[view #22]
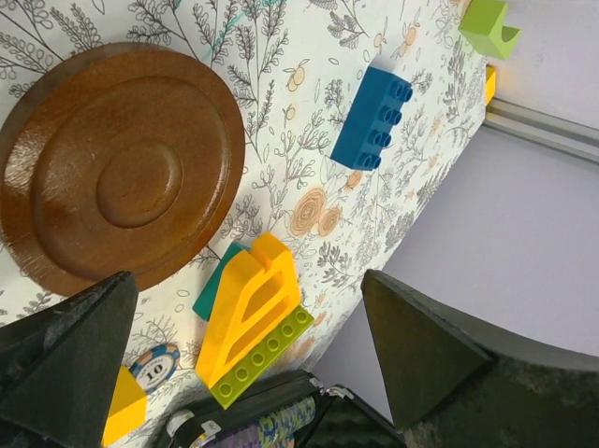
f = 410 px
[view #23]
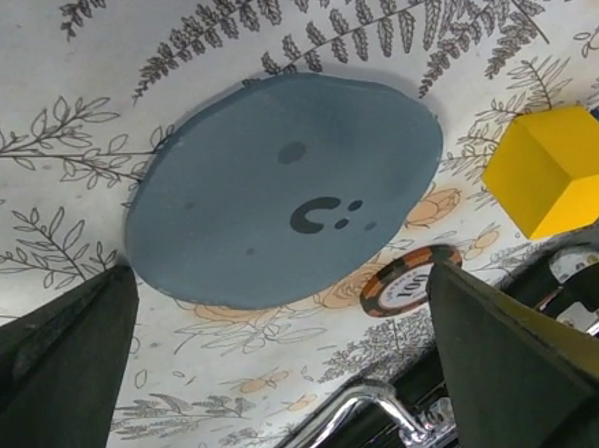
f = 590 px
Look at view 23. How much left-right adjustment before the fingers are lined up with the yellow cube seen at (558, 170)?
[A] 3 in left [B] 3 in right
[B]
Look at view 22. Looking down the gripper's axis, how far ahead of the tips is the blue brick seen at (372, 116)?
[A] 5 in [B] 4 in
[A]
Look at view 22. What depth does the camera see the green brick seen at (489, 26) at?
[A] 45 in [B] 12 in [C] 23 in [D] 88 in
[B]
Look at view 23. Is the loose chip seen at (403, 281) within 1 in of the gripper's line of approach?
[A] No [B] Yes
[A]
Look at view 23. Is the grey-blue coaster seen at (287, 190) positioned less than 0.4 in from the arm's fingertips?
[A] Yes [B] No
[B]
